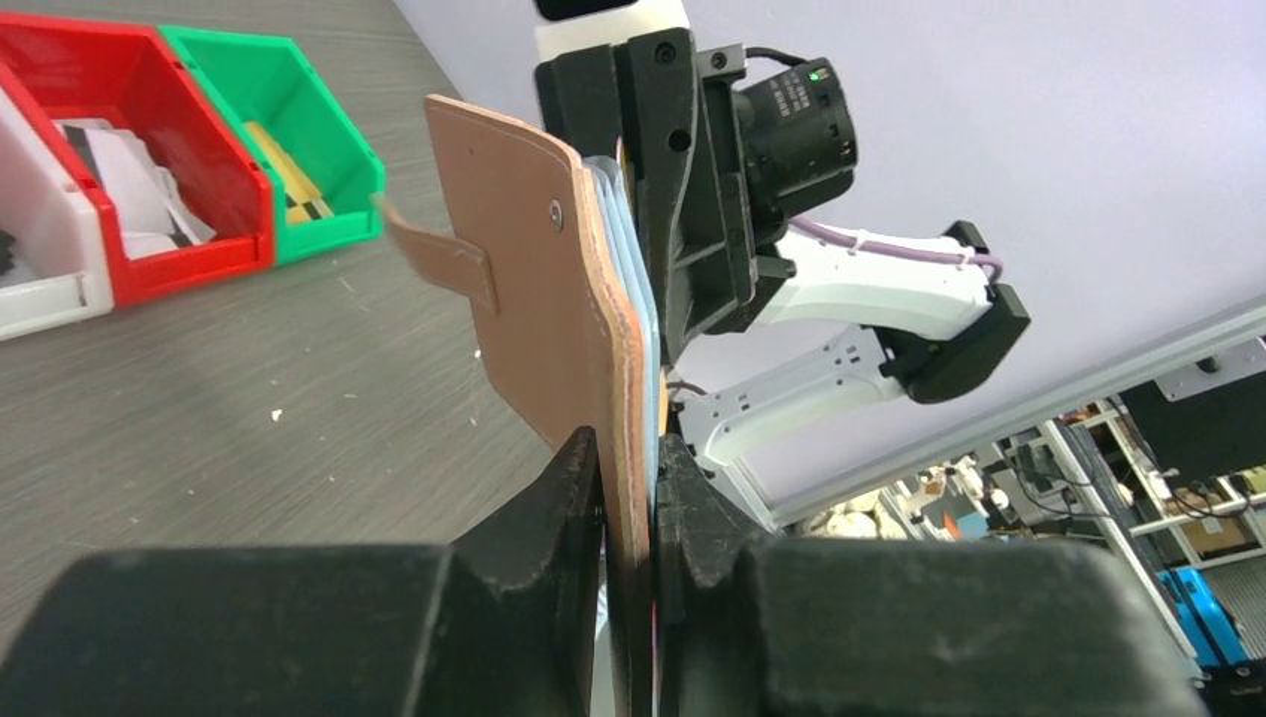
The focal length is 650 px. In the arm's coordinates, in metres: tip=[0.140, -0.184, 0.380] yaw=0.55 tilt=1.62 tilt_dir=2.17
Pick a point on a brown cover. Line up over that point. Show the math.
Brown cover: pixel (524, 262)
Spot straight below the gripper: below the picture
Error right in the picture ≈ -0.033 m
Error up in the picture ≈ 0.038 m
Picture right, in the arm's axes = (cos(yaw), sin(yaw)) = (cos(0.55), sin(0.55)) = (0.853, 0.523)
Picture up, in the arm's axes = (-sin(yaw), cos(yaw)) = (-0.523, 0.853)
Move = error right × picture right + error up × picture up = -0.033 × (0.853, 0.523) + 0.038 × (-0.523, 0.853) = (-0.048, 0.015) m
New position = tip + move = (0.140, -0.184) + (-0.048, 0.015) = (0.092, -0.169) m
Length of the move = √((-0.048)² + 0.015²) = 0.050 m
Already lined up (within 0.02 m)? 0.050 ≥ 0.02, so no
